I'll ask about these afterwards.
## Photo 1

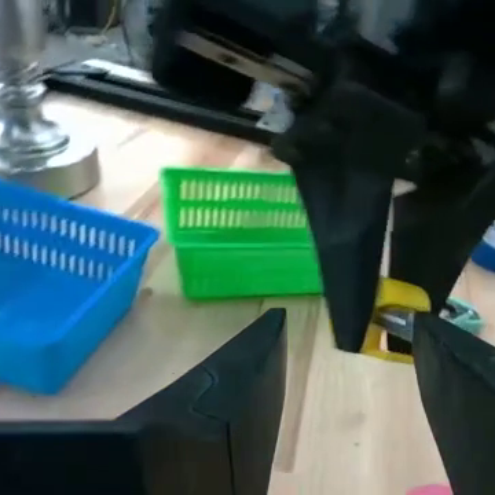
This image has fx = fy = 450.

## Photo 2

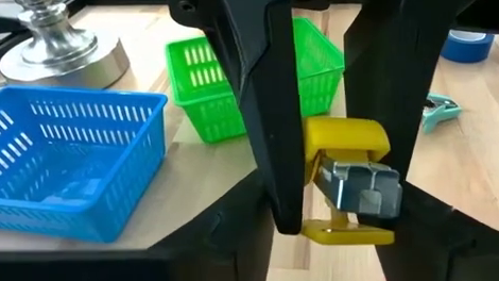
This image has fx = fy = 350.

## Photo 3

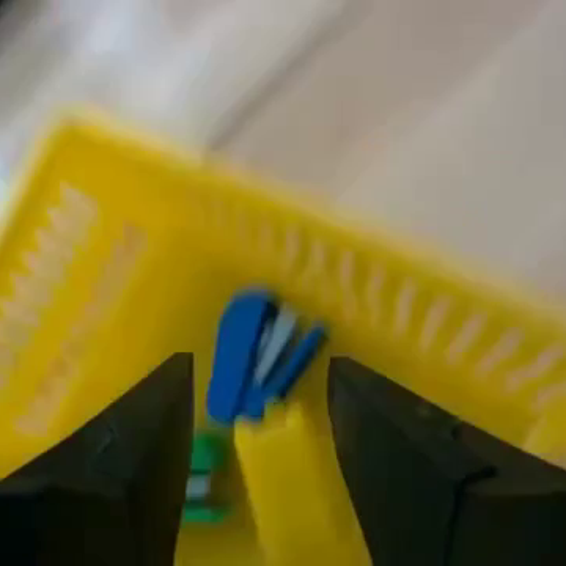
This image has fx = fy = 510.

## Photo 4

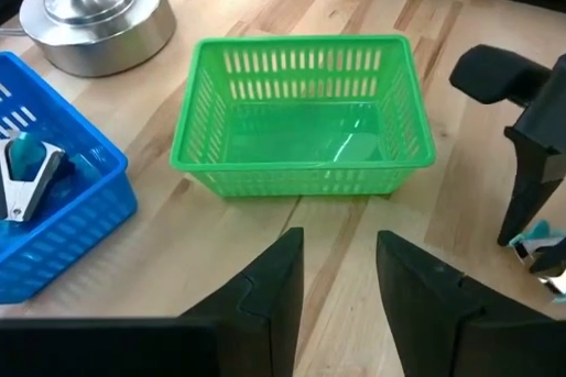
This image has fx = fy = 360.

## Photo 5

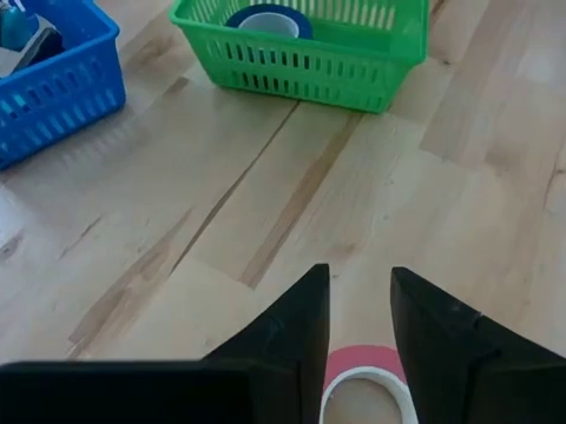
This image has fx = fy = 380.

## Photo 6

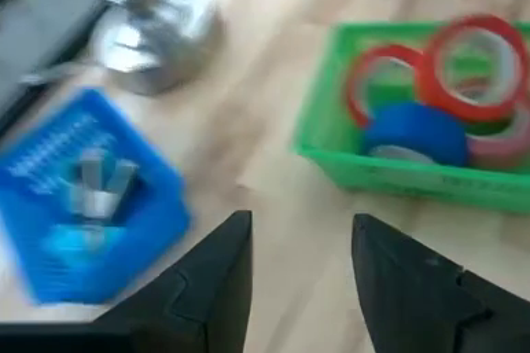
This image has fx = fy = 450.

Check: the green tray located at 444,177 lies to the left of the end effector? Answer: no
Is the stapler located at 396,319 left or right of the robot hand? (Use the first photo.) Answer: right
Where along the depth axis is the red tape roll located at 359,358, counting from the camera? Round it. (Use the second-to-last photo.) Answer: about 17 cm
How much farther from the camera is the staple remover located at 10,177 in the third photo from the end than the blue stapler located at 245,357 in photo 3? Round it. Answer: 8 cm
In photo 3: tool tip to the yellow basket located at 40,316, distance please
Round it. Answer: about 9 cm
